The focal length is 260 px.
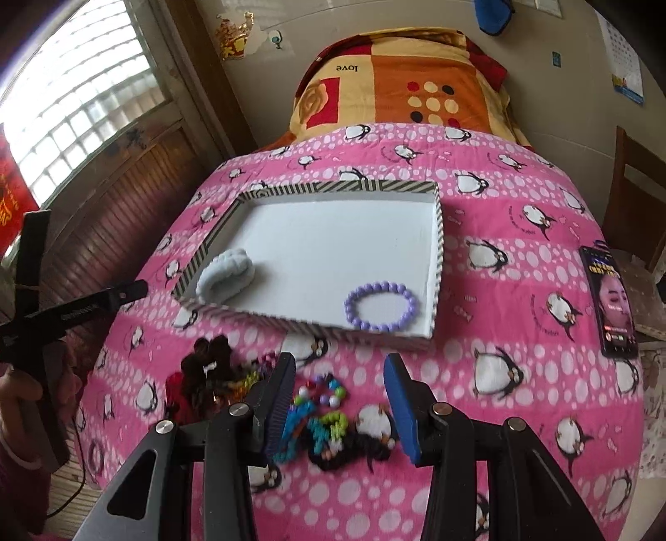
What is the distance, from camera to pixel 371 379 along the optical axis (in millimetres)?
220

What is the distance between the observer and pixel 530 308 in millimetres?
214

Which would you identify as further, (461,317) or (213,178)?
(213,178)

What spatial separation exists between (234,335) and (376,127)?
441mm

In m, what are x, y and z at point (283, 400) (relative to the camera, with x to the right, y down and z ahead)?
(-0.020, 0.041, 0.092)

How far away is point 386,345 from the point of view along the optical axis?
0.223 meters

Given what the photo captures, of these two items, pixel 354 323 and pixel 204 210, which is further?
pixel 204 210

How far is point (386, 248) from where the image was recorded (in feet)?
0.990

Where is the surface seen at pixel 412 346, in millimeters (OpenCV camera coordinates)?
(67, 45, 213)

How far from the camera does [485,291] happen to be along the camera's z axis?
0.240 metres

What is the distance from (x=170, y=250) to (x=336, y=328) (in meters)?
0.400

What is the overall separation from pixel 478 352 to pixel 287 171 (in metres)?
0.450

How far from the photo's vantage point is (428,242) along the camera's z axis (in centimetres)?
29.2

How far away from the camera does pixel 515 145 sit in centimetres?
34.1

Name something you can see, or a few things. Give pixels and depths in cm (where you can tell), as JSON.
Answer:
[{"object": "phone", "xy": [612, 304]}, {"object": "purple bead bracelet", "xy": [381, 306]}, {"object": "fluffy white scrunchie", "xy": [225, 277], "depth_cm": 29.4}]

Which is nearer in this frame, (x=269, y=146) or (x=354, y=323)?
(x=354, y=323)

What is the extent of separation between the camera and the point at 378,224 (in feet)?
1.077

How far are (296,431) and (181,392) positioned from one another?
0.127m
